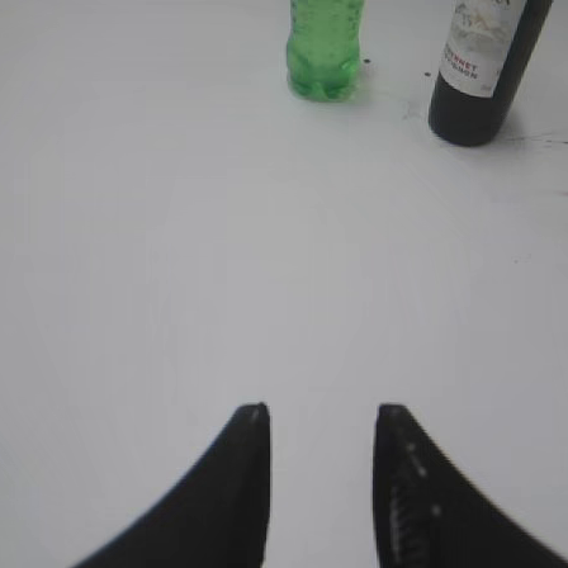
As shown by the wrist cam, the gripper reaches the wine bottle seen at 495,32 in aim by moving up.
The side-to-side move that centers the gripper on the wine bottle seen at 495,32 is 11.4cm to the right.
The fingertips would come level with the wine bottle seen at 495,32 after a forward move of 33.6cm.
